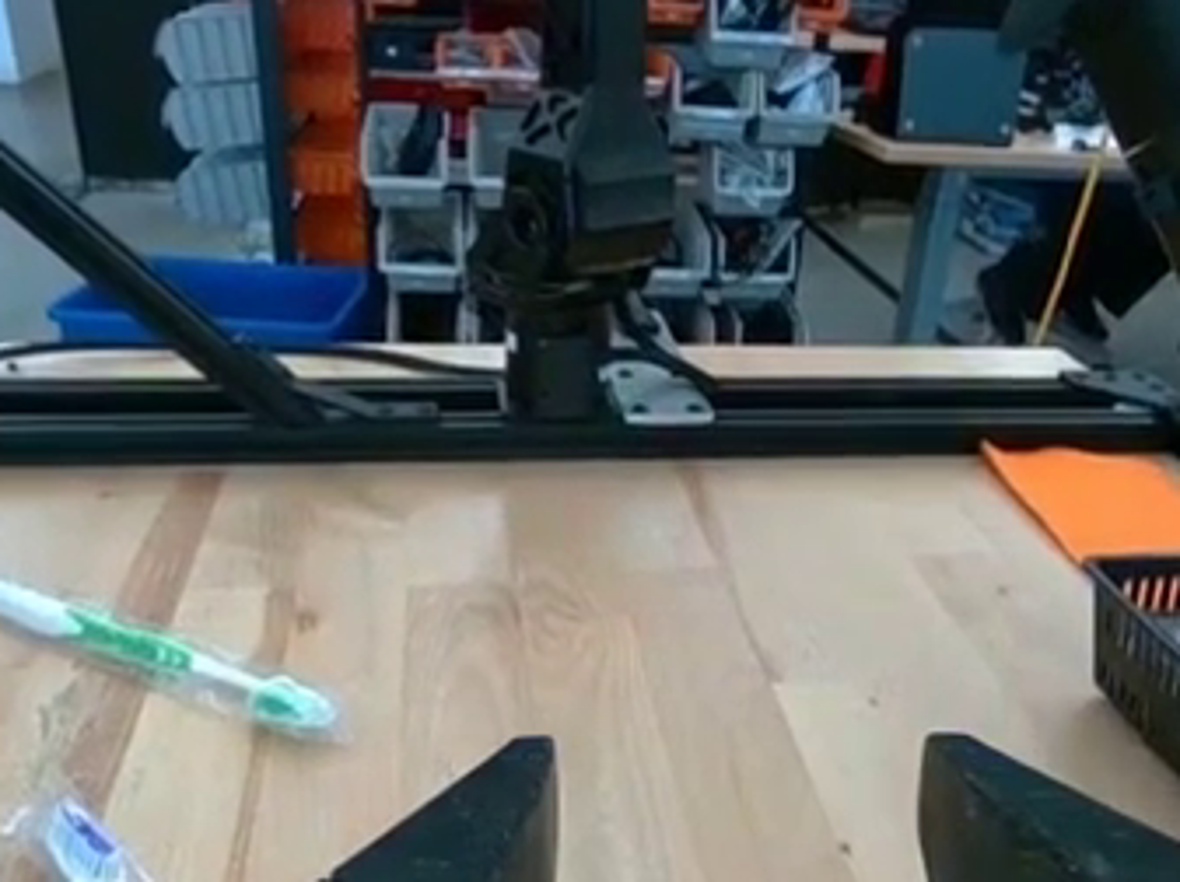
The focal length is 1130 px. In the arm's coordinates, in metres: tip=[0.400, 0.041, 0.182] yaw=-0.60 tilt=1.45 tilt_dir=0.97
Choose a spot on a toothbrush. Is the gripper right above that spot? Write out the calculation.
Toothbrush: at (124, 645)
Where the gripper would land: below the image
Offset right in the image ~ -0.199 m
Offset up in the image ~ 0.280 m
Image right, in the arm's axes = (cos(yaw), sin(yaw)) = (cos(-0.60), sin(-0.60)) = (0.825, -0.565)
Image up, in the arm's axes = (-sin(yaw), cos(yaw)) = (0.565, 0.825)
Move = offset right * image right + offset up * image up = -0.199 * (0.825, -0.565) + 0.280 * (0.565, 0.825) = (-0.006, 0.343) m
Goal = tip + move = (0.400, 0.041) + (-0.006, 0.343) = (0.394, 0.384) m
Length of the move = sqrt((-0.006)**2 + 0.343**2) = 0.343 m
Lined up (within 0.02 m)? 0.343 >= 0.02, so no
